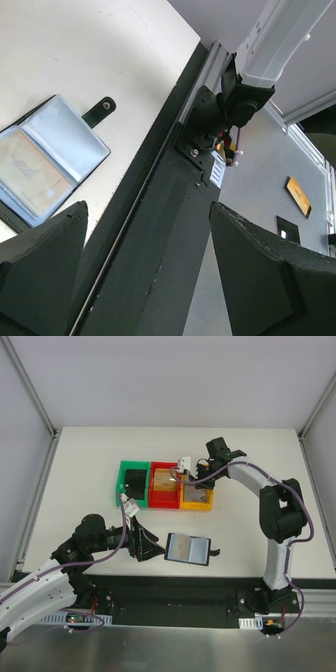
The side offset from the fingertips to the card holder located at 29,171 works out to 129 mm to the left.
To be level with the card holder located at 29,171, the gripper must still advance 110 mm.
